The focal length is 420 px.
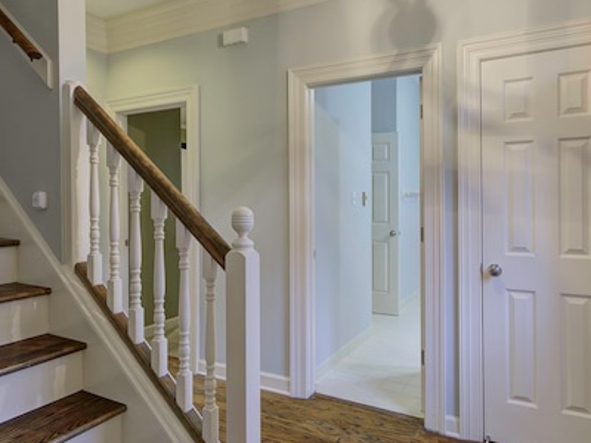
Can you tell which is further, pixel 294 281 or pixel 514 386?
pixel 294 281

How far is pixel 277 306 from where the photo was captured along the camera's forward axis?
2907 mm

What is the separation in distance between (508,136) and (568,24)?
590 millimetres

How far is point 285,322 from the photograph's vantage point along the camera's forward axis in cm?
287

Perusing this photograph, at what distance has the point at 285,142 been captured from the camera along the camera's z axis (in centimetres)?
279

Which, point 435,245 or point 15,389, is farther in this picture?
point 435,245

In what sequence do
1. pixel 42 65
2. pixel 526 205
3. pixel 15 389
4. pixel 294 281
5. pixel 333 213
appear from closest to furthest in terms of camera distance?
pixel 15 389 < pixel 42 65 < pixel 526 205 < pixel 294 281 < pixel 333 213

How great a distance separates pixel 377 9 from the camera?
2417 millimetres

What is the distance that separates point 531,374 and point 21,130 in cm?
267

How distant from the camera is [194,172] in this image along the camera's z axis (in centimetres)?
314

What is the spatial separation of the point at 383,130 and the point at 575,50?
9.62 ft

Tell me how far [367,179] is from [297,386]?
6.53ft

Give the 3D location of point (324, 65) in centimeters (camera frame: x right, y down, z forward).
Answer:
(19, -99, 261)

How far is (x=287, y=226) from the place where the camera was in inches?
111

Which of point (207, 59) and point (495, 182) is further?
point (207, 59)

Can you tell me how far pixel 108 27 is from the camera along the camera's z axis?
11.4 ft

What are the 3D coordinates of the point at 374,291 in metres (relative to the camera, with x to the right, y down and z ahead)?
(0.93, 0.81, 4.94)

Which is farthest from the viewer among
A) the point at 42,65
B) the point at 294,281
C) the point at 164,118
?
the point at 164,118

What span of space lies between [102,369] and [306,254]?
1.44 m

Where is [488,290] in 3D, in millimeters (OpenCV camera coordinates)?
(1024, 361, 2203)

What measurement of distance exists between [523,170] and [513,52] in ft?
1.99

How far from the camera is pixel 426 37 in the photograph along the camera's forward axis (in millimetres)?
2282

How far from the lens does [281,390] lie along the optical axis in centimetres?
290
